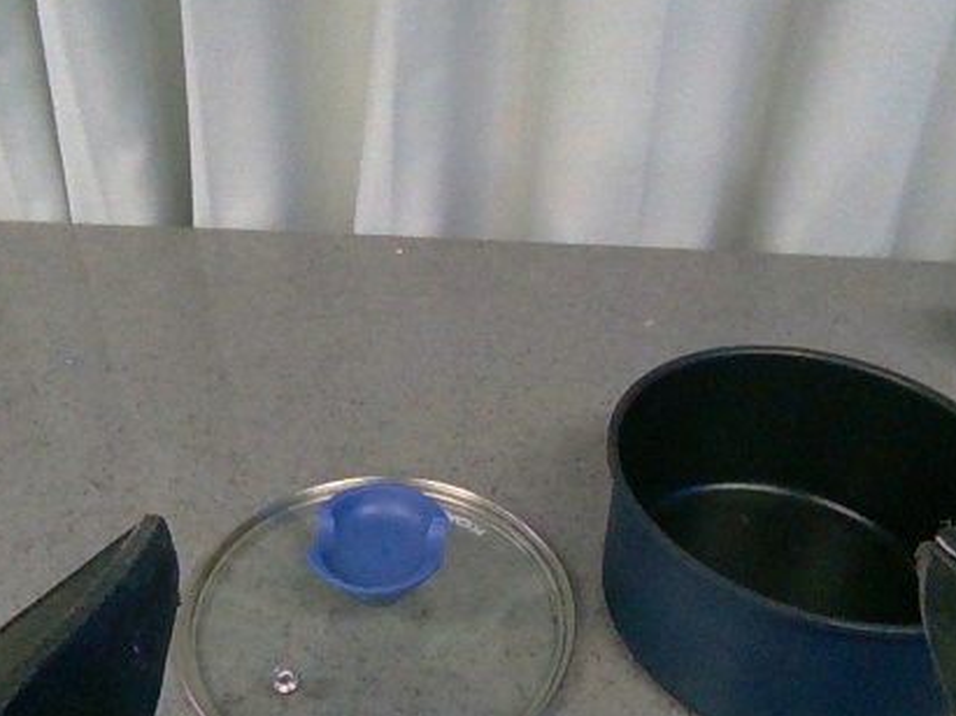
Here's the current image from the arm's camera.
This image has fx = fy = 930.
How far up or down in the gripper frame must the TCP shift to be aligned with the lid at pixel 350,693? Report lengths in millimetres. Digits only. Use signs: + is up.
-231
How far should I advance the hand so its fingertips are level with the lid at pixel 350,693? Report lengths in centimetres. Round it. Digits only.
18
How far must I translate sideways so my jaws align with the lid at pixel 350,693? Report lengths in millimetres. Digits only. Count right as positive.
-50
